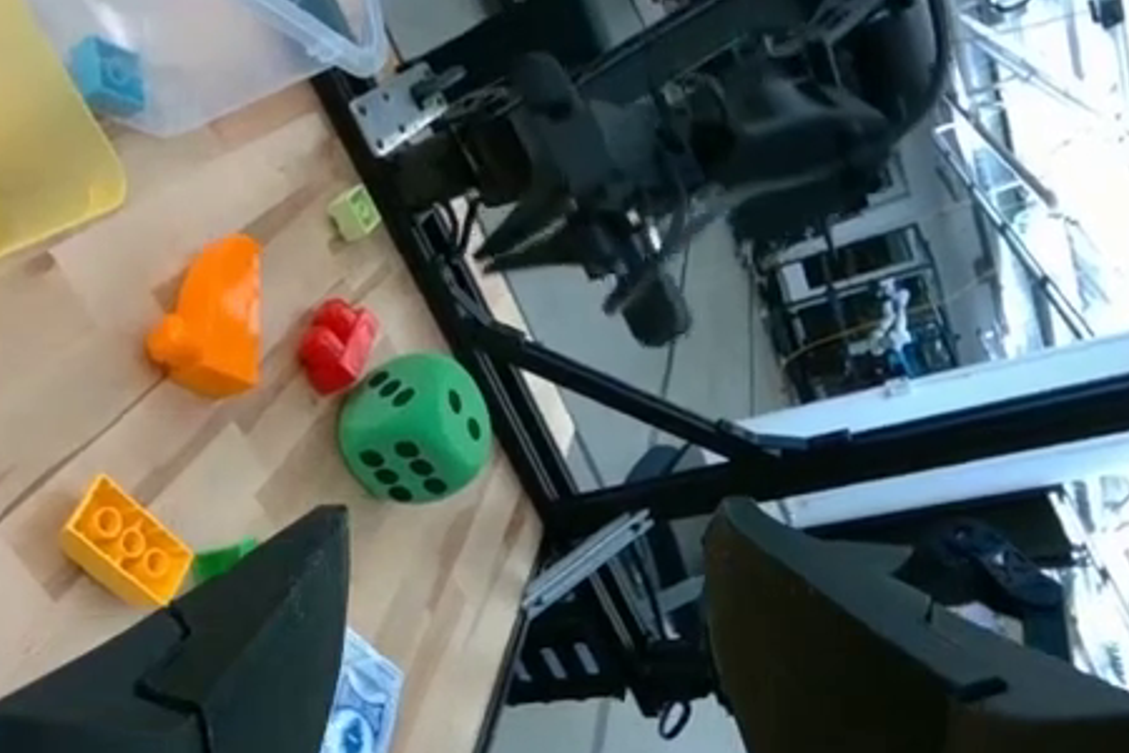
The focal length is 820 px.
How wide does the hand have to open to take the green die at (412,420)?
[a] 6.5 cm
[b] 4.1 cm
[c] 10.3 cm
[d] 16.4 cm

c

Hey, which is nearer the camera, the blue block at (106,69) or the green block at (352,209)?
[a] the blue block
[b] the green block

a

